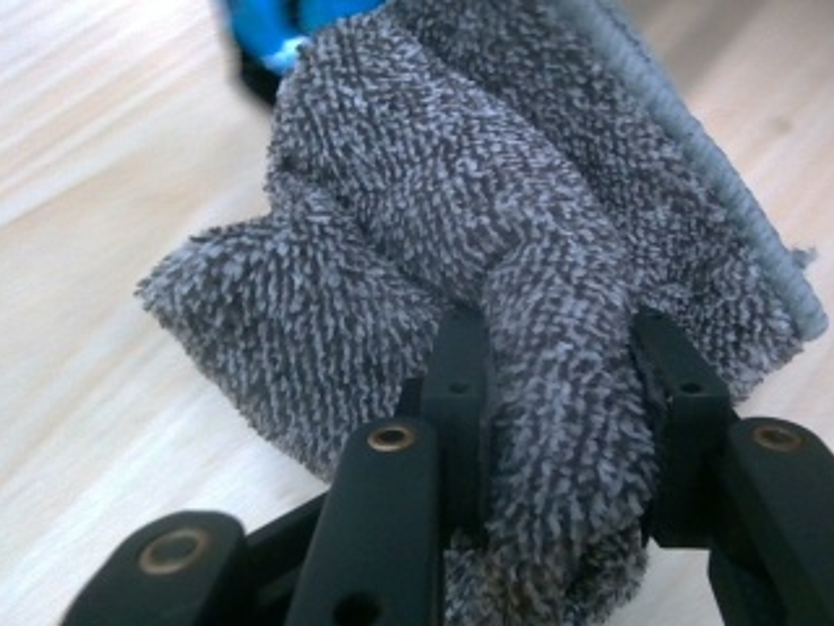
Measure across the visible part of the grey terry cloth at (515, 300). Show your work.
Actual size ≈ 8.2 cm
Opposite edges: (290, 72), (653, 440)
Apparent size = √((653 - 290)² + (440 - 72)²) = 517 px
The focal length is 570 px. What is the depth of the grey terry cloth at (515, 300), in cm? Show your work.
Distance from the camera = focal length × actual size / apparent size = 570 × 8.2 / 517 = 9.0 cm
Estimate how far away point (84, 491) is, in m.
0.112
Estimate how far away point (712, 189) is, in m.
0.098
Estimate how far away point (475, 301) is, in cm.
9.3
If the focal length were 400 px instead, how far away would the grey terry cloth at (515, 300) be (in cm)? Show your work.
Distance from the camera = focal length × actual size / apparent size = 400 × 8.2 / 517 = 6.3 cm
